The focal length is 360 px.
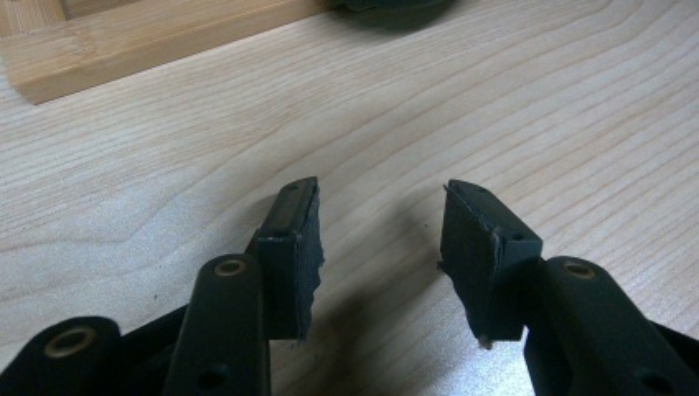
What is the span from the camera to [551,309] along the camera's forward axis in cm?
6.1

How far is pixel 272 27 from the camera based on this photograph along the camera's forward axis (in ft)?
0.45

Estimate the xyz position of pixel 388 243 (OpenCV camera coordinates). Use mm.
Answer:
(12, 14, 113)

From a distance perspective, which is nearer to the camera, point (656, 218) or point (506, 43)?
point (656, 218)

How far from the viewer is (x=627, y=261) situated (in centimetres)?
11.6

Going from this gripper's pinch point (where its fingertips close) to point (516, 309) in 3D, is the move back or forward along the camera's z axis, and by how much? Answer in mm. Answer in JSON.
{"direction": "back", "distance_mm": 40}

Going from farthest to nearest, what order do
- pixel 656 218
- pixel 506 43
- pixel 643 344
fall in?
1. pixel 506 43
2. pixel 656 218
3. pixel 643 344

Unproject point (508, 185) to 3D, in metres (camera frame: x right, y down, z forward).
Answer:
(0.055, -0.004, 0.123)

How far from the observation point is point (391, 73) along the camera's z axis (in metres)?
0.14

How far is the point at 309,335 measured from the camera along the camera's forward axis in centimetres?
10.1

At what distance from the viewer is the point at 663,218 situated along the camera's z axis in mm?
123

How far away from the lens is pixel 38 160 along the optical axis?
0.373 feet

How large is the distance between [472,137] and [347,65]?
54 millimetres

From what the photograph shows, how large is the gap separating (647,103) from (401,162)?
10.5cm

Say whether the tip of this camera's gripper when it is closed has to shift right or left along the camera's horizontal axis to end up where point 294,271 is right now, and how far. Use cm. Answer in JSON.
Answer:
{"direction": "left", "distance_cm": 2.1}

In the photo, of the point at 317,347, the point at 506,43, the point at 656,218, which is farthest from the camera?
the point at 506,43

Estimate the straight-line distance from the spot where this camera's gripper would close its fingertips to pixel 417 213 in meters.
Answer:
0.01

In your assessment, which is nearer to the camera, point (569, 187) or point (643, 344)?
point (643, 344)

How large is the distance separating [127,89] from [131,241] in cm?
5.6

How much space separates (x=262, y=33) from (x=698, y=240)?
17.2 cm

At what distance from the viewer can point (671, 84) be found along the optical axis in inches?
5.70

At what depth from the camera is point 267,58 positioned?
0.441 ft

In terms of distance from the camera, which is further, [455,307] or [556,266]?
[455,307]

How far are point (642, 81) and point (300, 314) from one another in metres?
0.16

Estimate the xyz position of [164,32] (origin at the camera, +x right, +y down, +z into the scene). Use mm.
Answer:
(-64, -57, 123)

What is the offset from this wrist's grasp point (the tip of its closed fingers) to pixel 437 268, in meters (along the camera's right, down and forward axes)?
(0.018, 0.014, -0.003)

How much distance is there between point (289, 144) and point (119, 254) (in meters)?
0.06
